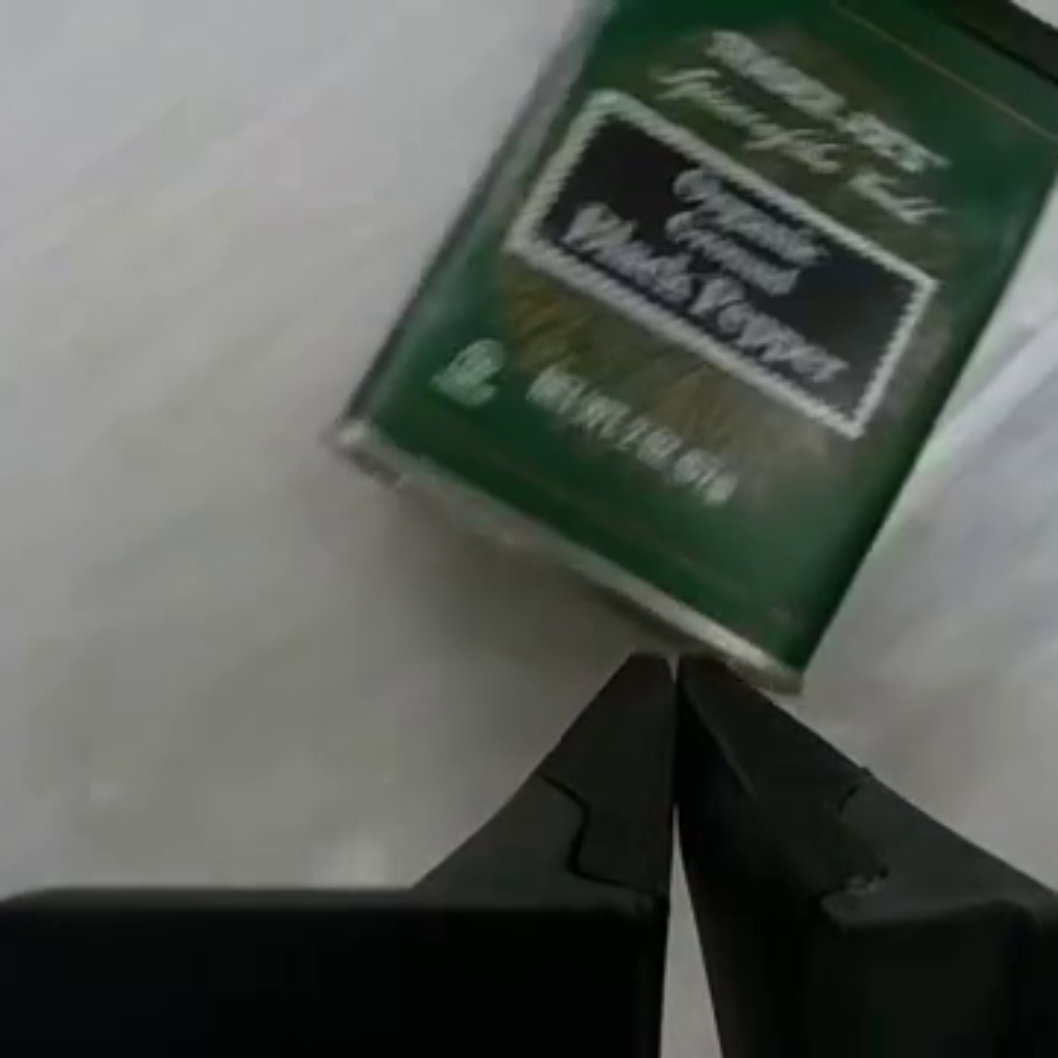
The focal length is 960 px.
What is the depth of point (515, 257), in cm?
9.2
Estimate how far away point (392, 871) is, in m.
0.128
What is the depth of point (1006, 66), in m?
0.100
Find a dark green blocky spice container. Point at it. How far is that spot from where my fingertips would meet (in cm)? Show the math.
Where the fingertips would meet: at (679, 703), depth ≈ 11.0 cm
Dark green blocky spice container: at (659, 380), depth ≈ 9.3 cm
Ahead = object depth - fingertip depth = 9.3 - 11.0 = -1.7 cm
Right of the fingertips ≈ -0.3 cm
Down from the fingertips ≈ -3.4 cm
Total distance = sqrt(ahead^2 + right^2 + down^2) = sqrt((-1.7)^2 + (-0.3)^2 + (-3.4)^2) = 3.8 cm
